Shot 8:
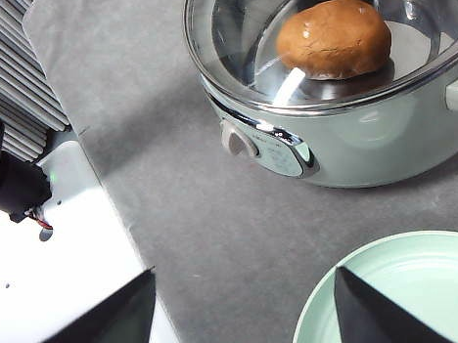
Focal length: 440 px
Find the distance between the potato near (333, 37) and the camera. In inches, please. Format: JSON {"estimate_in": 13.4}
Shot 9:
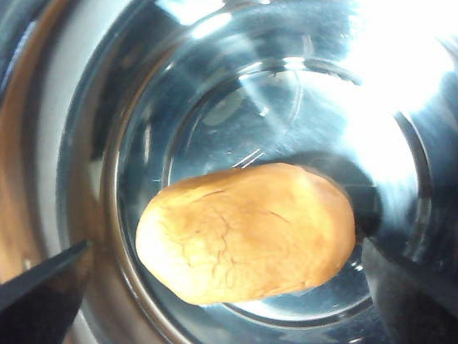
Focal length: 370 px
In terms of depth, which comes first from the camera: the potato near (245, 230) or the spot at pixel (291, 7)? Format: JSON {"estimate": "potato near (245, 230)"}
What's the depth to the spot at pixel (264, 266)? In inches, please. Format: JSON {"estimate_in": 5.2}
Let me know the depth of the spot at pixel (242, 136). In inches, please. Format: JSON {"estimate_in": 7.9}
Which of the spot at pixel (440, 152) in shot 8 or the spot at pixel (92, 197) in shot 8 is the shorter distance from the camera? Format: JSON {"estimate": "spot at pixel (440, 152) in shot 8"}
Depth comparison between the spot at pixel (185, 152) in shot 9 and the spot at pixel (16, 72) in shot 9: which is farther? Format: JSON {"estimate": "spot at pixel (185, 152) in shot 9"}
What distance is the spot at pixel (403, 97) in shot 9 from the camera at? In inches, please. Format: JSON {"estimate_in": 6.5}
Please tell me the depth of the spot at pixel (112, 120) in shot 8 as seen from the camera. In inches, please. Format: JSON {"estimate_in": 21.8}
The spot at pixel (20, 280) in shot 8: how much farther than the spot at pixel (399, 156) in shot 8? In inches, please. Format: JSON {"estimate_in": 7.3}
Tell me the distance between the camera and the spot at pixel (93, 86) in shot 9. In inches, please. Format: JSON {"estimate_in": 6.9}
